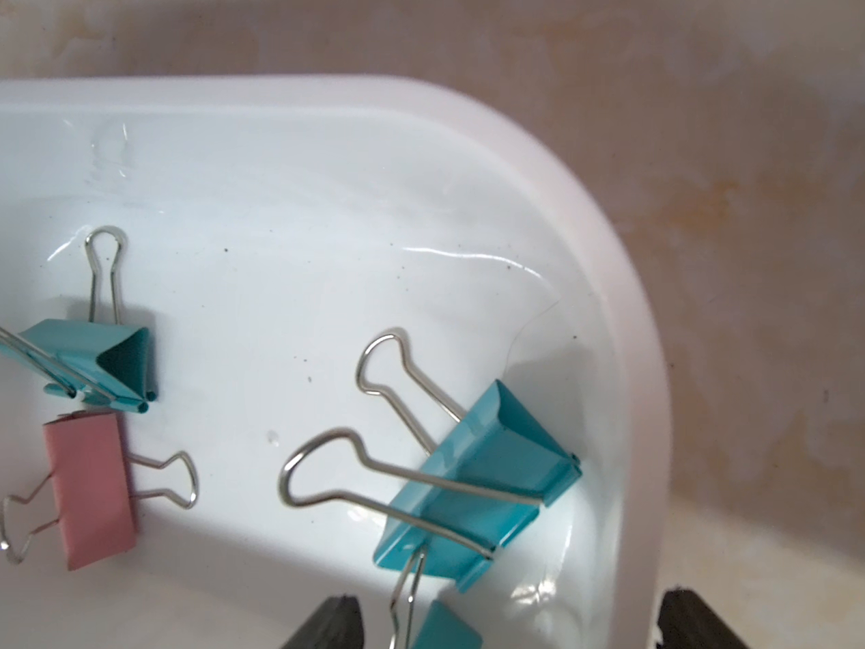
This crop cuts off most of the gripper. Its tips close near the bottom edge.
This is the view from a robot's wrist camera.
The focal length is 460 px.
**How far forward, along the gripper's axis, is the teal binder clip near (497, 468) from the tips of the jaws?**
~45 mm

